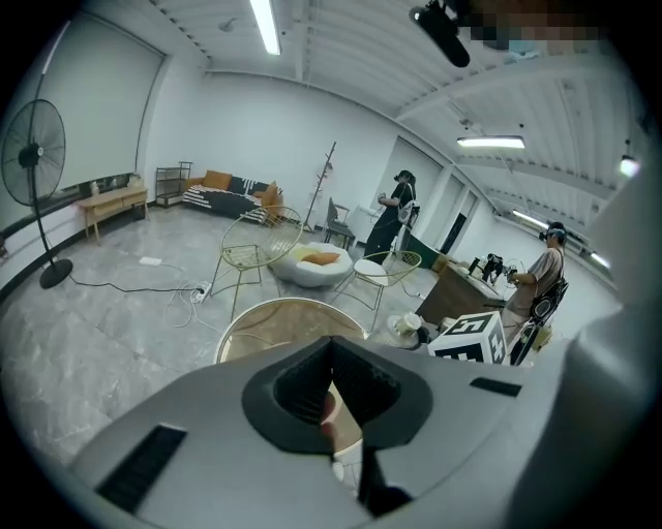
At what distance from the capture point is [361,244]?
10.950 feet

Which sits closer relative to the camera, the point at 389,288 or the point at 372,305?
the point at 372,305

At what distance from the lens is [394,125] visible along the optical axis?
2.483m

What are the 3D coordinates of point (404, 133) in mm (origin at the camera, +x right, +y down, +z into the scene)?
(1588, -2753, 2588)

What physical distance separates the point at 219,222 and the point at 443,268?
4.983 metres

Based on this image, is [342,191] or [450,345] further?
[342,191]

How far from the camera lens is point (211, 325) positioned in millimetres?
833

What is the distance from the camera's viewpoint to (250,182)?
260.7 centimetres

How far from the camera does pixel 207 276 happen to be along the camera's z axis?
116.6 cm

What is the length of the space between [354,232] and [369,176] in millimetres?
1243

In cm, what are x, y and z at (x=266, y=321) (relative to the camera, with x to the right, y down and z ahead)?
(-27.7, 25.8, 63.0)

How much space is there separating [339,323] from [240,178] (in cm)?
315.6

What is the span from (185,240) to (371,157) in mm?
3418

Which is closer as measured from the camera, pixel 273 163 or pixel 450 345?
pixel 450 345

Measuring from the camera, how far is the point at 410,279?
2.649m

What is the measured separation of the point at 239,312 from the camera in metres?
1.012

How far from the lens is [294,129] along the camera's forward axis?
2.320m
